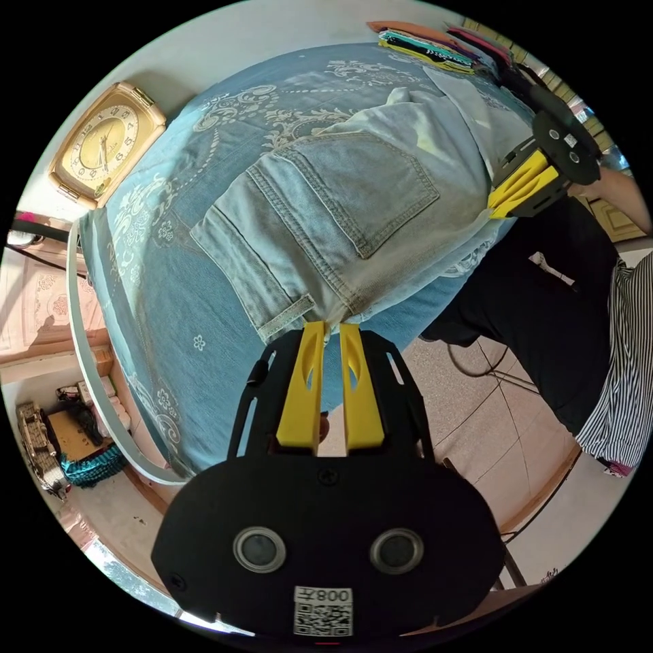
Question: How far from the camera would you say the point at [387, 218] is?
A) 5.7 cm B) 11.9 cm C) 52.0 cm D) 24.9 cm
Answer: D

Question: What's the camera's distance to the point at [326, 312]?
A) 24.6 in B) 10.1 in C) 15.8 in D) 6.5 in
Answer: B

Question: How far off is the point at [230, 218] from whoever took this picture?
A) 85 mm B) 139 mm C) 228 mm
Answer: C

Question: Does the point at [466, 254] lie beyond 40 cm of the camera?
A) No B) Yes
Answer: A

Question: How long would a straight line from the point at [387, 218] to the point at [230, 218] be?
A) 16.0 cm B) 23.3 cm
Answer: B

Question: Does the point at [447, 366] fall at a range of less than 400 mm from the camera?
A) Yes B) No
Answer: B

